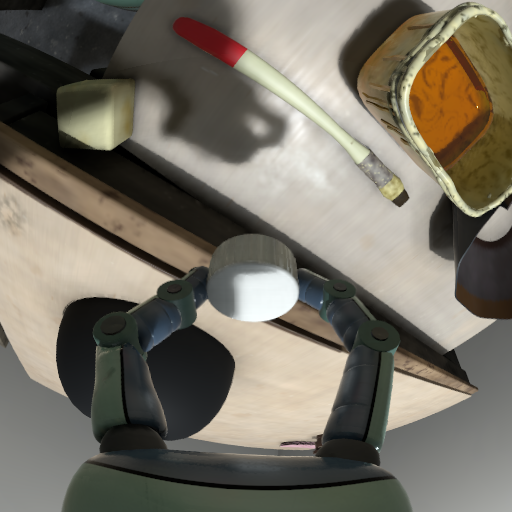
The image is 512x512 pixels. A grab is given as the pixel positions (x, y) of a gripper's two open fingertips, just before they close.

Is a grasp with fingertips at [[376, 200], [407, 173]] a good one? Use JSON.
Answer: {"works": false, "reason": "off_balance"}

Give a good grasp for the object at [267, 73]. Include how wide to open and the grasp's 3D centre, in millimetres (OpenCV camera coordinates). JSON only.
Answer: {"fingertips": [[297, 130], [330, 93]], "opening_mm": 34, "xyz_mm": [37, -93, 146]}

